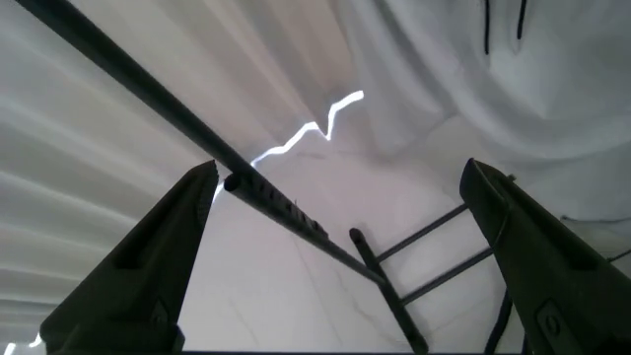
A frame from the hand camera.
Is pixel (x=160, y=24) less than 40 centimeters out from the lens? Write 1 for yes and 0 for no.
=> 0
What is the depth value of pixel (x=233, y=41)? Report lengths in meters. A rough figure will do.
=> 0.97 meters.
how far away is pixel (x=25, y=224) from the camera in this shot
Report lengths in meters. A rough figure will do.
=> 1.06 meters.
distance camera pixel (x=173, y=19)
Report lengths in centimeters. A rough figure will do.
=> 86 centimeters.
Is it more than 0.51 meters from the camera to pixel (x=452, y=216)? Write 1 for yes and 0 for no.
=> 1
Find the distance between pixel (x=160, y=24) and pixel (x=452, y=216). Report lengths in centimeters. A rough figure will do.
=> 99 centimeters.
